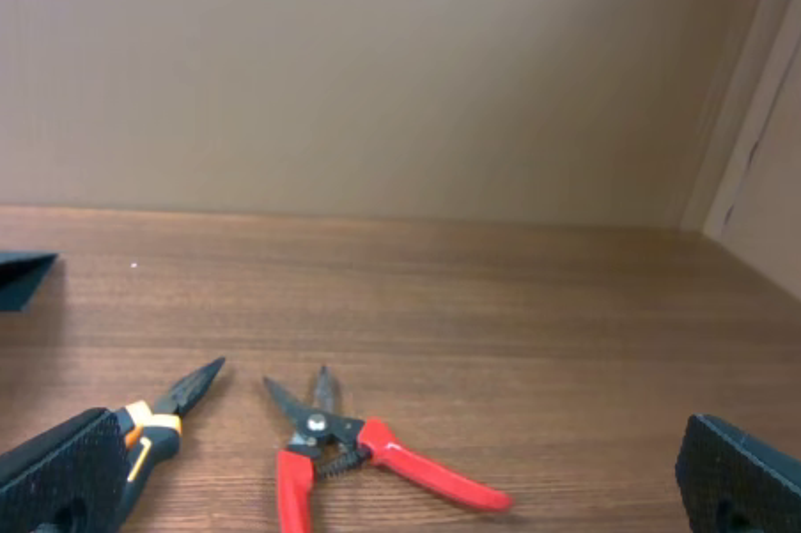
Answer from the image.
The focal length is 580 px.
In the pointing direction, the distance still to close between the jaws and the black handle seen at (155, 447) is fifteen centimetres.
Lining my fingers up with the black handle seen at (155, 447) takes a sideways move of thirteen centimetres to the left.
To line the gripper up with the black handle seen at (155, 447) in its own frame, it must move sixteen centimetres down.
